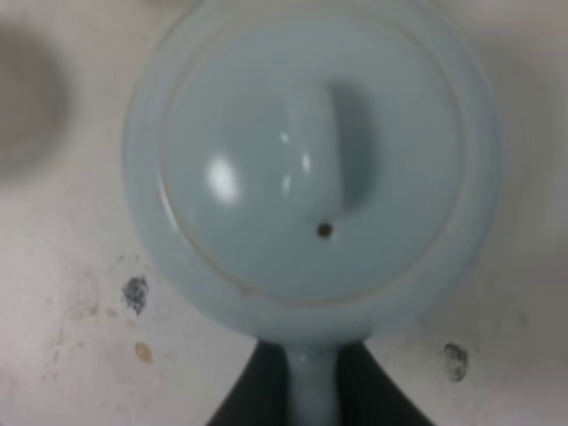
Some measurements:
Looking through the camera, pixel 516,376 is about 18.0 cm away.
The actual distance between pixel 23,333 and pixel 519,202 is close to 17.5 cm.
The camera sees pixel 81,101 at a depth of 18.6 cm.
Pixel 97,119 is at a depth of 18.5 cm.
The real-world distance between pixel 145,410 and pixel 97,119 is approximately 10.1 cm.
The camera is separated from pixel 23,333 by 18.8 cm.
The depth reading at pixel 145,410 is 18.6 cm.
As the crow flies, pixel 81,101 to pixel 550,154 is 16.0 cm.
